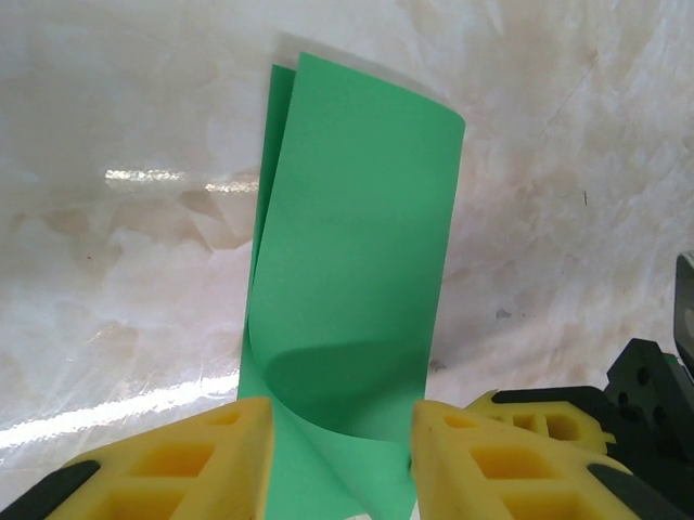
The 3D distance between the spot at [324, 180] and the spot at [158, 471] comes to 0.112 m.
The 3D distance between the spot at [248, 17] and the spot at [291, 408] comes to 0.141 m.
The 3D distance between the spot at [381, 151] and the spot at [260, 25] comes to 0.062 m.
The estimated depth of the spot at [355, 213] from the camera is 0.168 m.
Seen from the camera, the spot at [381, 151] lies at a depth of 0.169 m.
